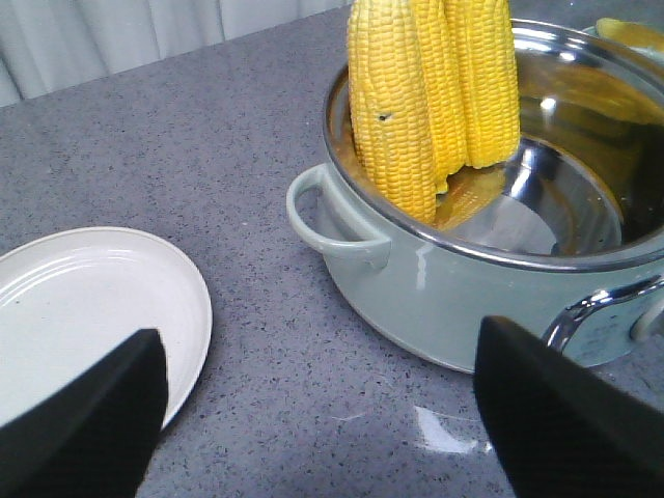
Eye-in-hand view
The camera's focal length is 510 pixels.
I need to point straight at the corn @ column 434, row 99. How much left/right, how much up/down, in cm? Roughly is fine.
Right 8 cm, up 2 cm
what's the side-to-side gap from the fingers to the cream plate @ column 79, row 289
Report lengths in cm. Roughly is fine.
Left 18 cm
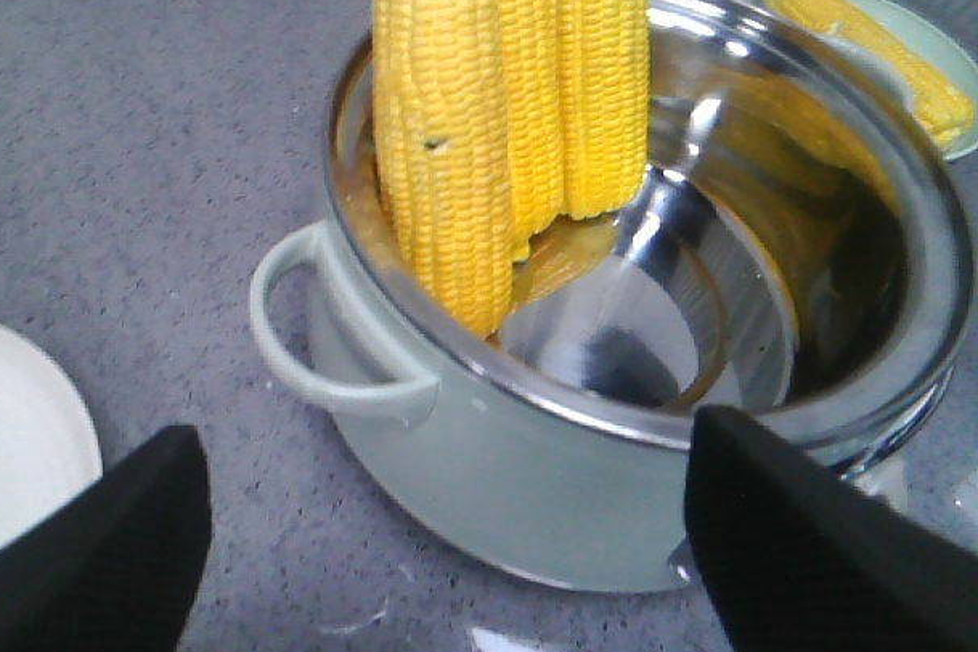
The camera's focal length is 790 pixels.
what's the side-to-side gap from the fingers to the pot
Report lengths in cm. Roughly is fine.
Right 16 cm
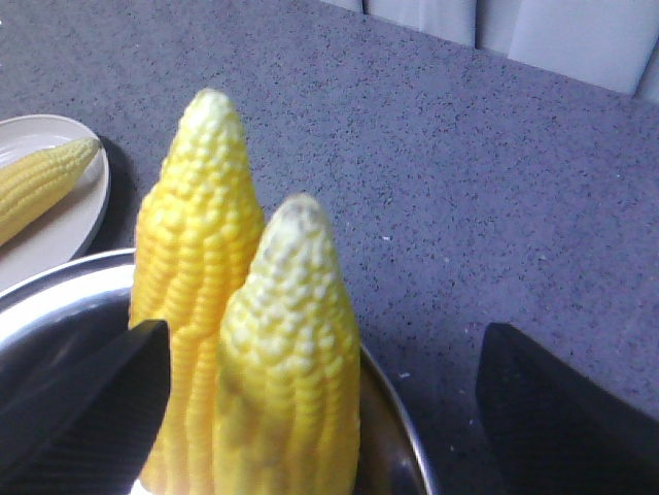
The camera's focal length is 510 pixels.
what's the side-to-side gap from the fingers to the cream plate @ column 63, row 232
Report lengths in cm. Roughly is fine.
Left 21 cm
